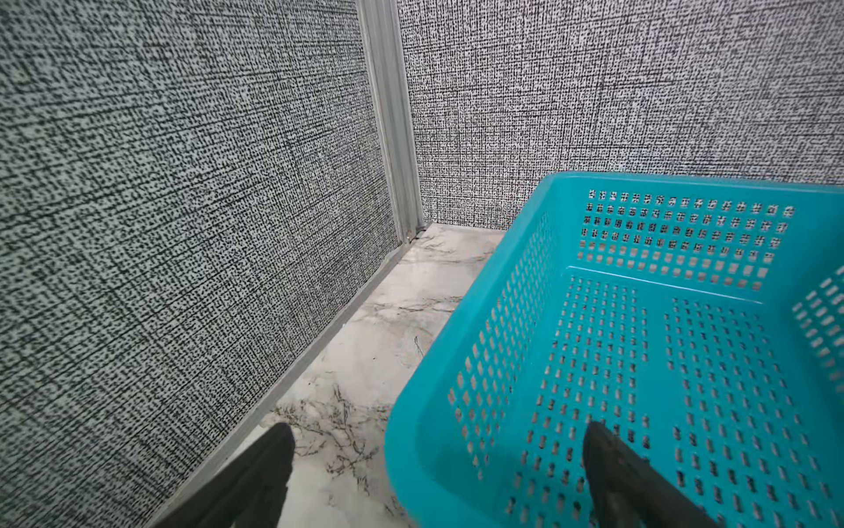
left/right distance from the fingertips to the turquoise basket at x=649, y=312
Answer in centimeters.
right by 21.4 centimeters
Can you tell how far the turquoise basket is from the camera? Answer in centimeters.
28.9 centimeters
